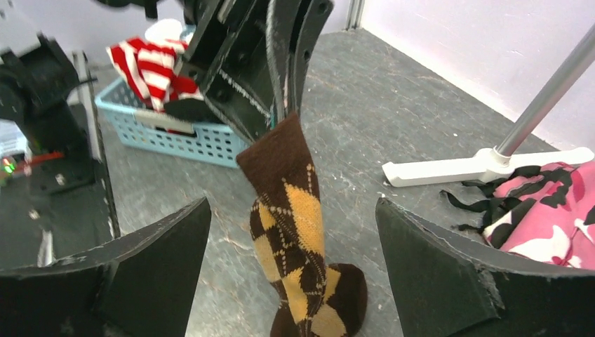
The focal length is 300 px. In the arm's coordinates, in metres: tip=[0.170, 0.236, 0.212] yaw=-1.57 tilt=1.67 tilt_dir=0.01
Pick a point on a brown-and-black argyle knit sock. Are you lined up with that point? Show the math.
Brown-and-black argyle knit sock: at (276, 163)
Spot straight below the gripper: (289, 223)
Offset right in the image ~ -0.009 m
Offset up in the image ~ 0.023 m
Image right, in the arm's axes = (cos(yaw), sin(yaw)) = (cos(-1.57), sin(-1.57)) = (0.001, -1.000)
Image up, in the arm's axes = (-sin(yaw), cos(yaw)) = (1.000, 0.001)
Move = offset right * image right + offset up * image up = -0.009 * (0.001, -1.000) + 0.023 * (1.000, 0.001) = (0.023, 0.009) m
Target = tip + move = (0.170, 0.236) + (0.023, 0.009) = (0.193, 0.245) m
Length of the move = sqrt(0.023**2 + 0.009**2) = 0.025 m
Lined up (within 0.02 m)? 0.025 >= 0.02, so no
